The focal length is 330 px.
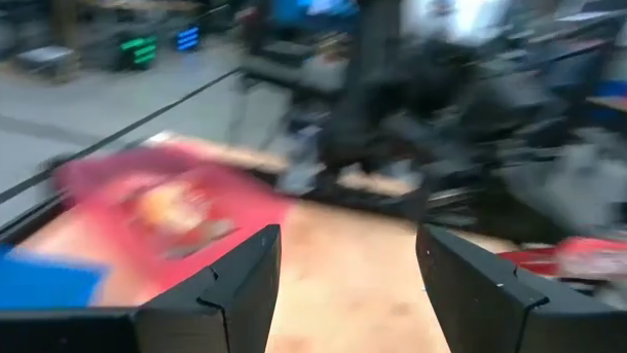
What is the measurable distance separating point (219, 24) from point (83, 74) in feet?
8.83

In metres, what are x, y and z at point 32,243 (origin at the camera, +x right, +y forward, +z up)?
(-0.330, 0.391, -0.079)

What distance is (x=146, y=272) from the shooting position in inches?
14.31

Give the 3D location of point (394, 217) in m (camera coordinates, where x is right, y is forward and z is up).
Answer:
(0.149, 0.614, -0.076)

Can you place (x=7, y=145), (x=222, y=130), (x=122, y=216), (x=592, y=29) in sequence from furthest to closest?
1. (x=222, y=130)
2. (x=7, y=145)
3. (x=592, y=29)
4. (x=122, y=216)

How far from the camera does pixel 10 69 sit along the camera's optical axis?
129.62 inches

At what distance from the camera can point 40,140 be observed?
2258 millimetres

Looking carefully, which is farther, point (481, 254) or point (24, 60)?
point (24, 60)

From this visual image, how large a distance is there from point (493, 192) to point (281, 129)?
325.4 centimetres

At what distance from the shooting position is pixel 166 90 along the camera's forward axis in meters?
3.82

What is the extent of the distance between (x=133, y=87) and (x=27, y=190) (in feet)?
7.24

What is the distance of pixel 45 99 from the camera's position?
2.88 metres

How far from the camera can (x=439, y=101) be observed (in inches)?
12.56

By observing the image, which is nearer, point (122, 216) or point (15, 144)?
point (122, 216)

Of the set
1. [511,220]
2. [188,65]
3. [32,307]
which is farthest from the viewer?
[188,65]

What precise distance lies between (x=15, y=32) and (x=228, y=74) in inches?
93.37

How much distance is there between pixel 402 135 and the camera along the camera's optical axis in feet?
1.09

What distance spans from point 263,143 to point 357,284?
2.66 metres

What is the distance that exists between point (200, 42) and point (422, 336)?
6.20 metres

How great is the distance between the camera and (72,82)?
337.7 centimetres

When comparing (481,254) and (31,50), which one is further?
(31,50)

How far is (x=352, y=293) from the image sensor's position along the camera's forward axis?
1.382 feet

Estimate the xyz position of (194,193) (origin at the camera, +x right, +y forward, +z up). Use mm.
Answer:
(-175, 492, -26)
